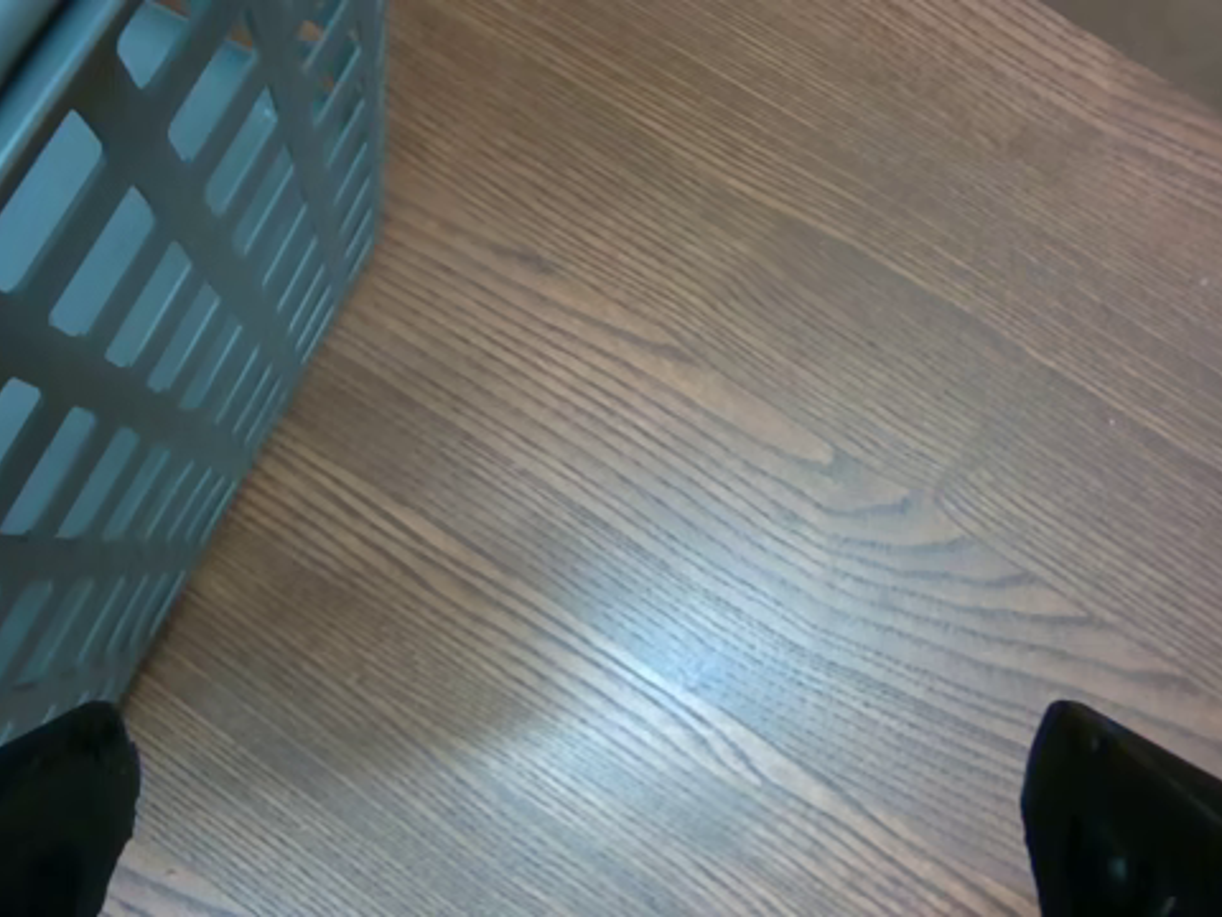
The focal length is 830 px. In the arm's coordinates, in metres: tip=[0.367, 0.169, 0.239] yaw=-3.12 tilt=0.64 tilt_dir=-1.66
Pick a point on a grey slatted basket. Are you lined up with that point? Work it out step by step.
Grey slatted basket: pixel (105, 378)
Where the gripper would land if lowered vertically: (485, 652)
Offset right in the image ~ -0.074 m
Offset up in the image ~ 0.056 m
Image right, in the arm's axes = (cos(yaw), sin(yaw)) = (cos(-3.12), sin(-3.12)) = (-1.000, -0.022)
Image up, in the arm's axes = (-sin(yaw), cos(yaw)) = (0.022, -1.000)
Move = offset right * image right + offset up * image up = -0.074 * (-1.000, -0.022) + 0.056 * (0.022, -1.000) = (0.075, -0.054) m
Target = tip + move = (0.367, 0.169) + (0.075, -0.054) = (0.442, 0.115) m
Length of the move = sqrt(0.075**2 + (-0.054)**2) = 0.092 m
Lined up (within 0.02 m)? 0.092 >= 0.02, so no
